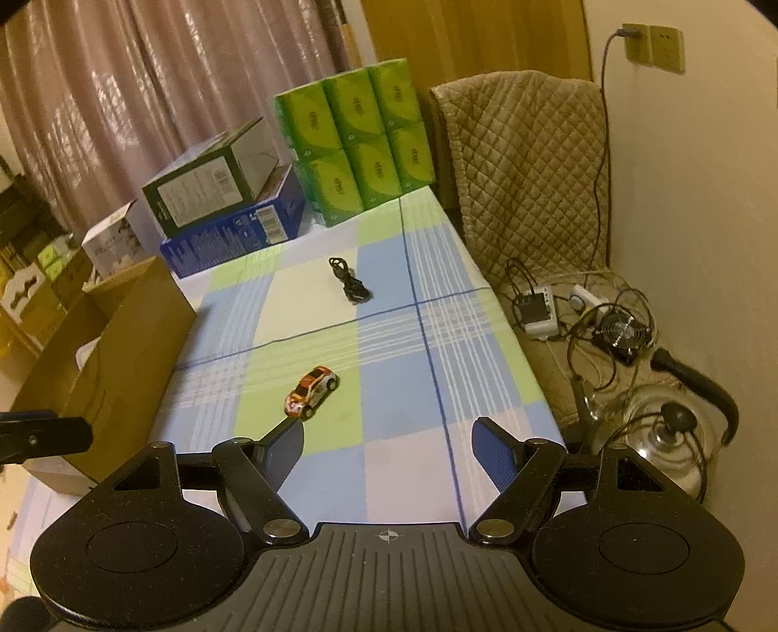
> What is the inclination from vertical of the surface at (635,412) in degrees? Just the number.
73
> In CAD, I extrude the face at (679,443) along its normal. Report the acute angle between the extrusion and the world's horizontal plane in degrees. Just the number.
58
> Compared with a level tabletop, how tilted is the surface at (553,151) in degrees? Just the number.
82
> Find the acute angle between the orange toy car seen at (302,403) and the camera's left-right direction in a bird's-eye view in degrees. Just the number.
55
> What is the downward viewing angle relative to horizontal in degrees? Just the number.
40
